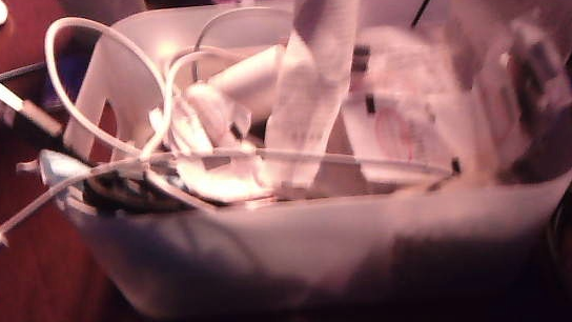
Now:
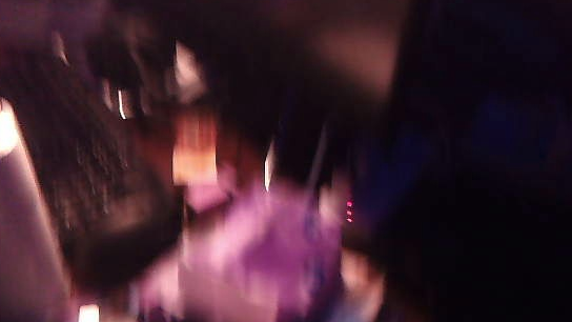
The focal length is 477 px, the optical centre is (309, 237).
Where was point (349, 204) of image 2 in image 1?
out of view
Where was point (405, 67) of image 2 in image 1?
out of view
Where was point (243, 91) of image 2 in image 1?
out of view
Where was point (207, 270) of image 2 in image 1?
out of view
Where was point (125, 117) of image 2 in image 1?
out of view
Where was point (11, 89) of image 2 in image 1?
out of view
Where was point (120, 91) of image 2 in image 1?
out of view
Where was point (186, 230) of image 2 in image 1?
out of view
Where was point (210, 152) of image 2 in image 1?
out of view
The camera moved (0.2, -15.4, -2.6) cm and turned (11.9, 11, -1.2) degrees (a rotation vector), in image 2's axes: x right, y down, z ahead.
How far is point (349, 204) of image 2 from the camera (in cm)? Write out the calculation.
Same point in image 1: out of view, so can't triangulate
Estimated depth ≈ 54.1 cm
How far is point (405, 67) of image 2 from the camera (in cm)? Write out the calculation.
Same point in image 1: out of view, so can't triangulate
Estimated depth ≈ 42.3 cm
